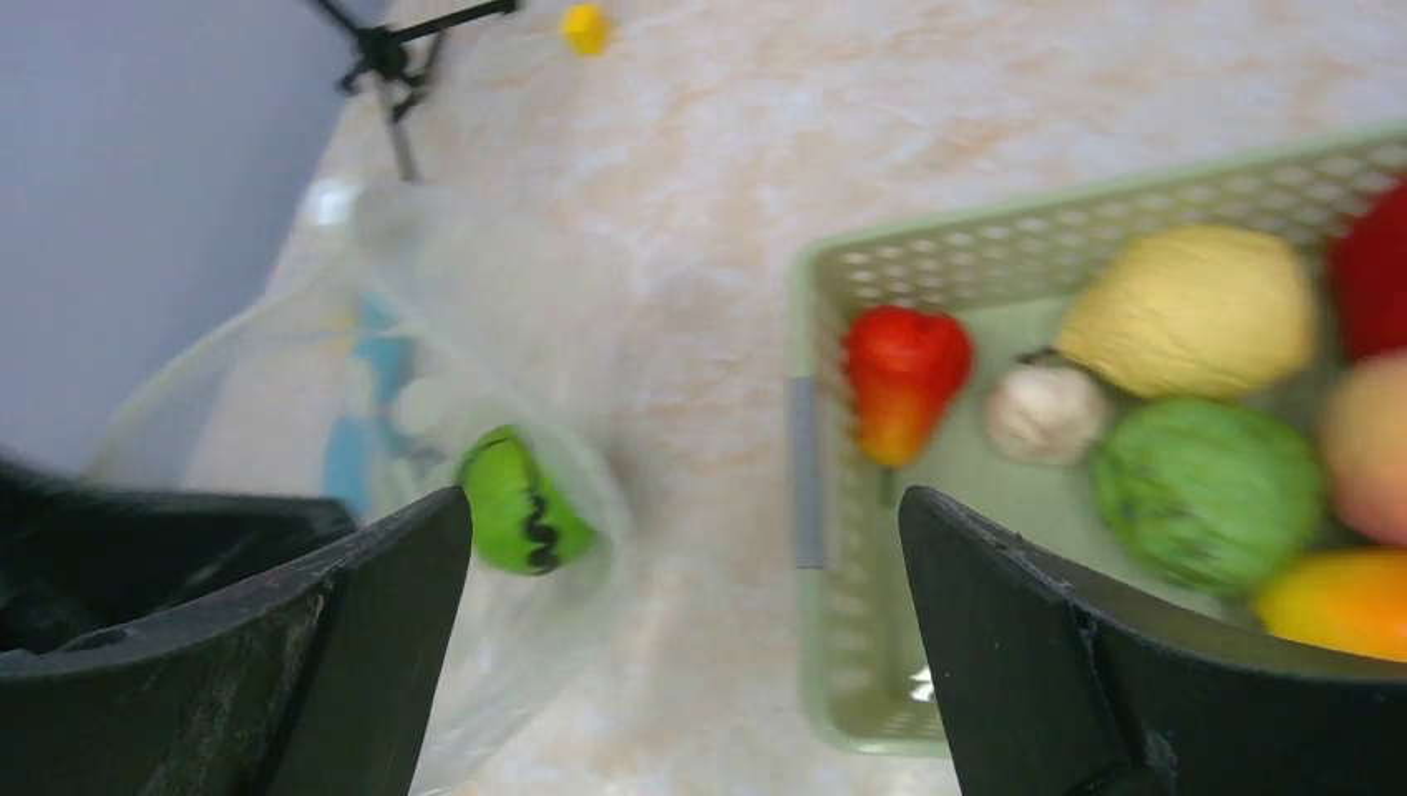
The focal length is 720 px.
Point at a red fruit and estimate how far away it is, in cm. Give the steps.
Pixel: (906, 344)
Endpoints: (910, 309), (910, 461)
Apparent size = 461 - 309 = 152 px
Physical size: about 7.2 cm
Distance = focal length * physical size / apparent size = 720 * 7.2 / 152 = 34.1 cm
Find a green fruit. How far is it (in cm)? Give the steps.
Pixel: (1208, 480)
Endpoints: (1137, 560), (1277, 420)
Apparent size = sqrt((1277 - 1137)^2 + (560 - 420)^2) = 198 px
Physical size: about 6.8 cm
Distance = focal length * physical size / apparent size = 720 * 6.8 / 198 = 24.7 cm
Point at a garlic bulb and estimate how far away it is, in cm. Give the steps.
Pixel: (1047, 410)
Endpoints: (1045, 463), (1051, 365)
Apparent size = sqrt((1051 - 1045)^2 + (463 - 365)^2) = 98 px
Physical size: about 4.3 cm
Distance = focal length * physical size / apparent size = 720 * 4.3 / 98 = 31.6 cm
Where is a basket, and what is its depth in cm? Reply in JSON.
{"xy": [994, 264], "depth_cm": 32.7}
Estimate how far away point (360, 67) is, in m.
0.623
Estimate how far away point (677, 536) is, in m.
0.397
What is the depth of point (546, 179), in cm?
52.8
